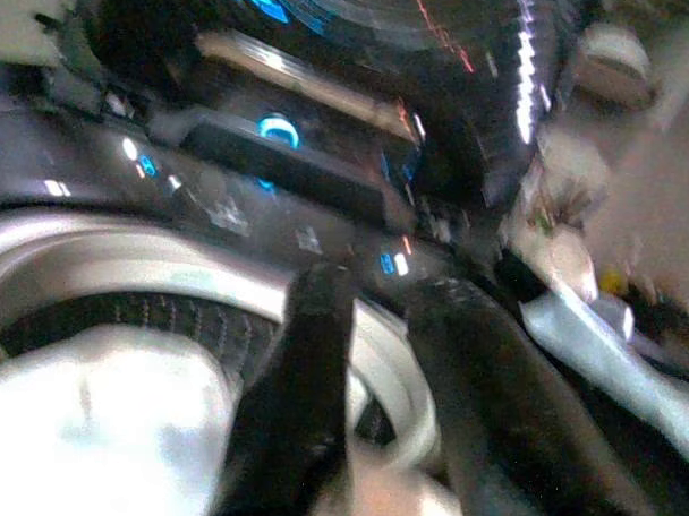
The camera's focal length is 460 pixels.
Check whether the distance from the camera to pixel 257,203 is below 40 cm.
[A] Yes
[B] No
[B] No
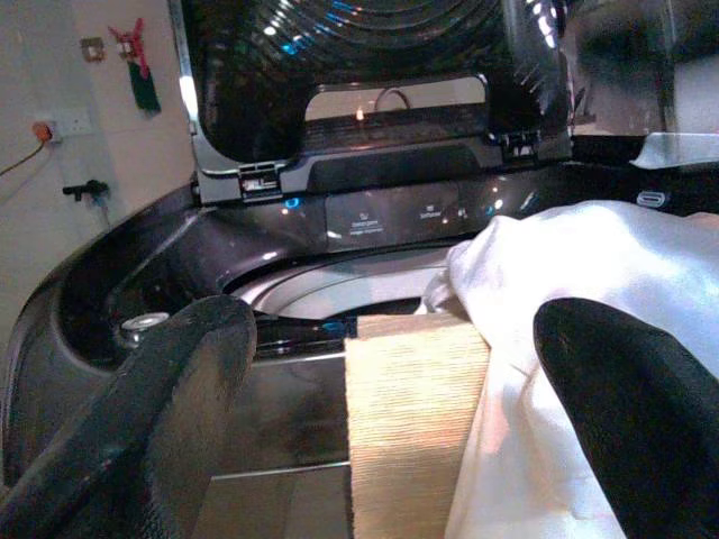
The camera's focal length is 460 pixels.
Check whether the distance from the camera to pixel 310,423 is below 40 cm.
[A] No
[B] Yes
[B] Yes
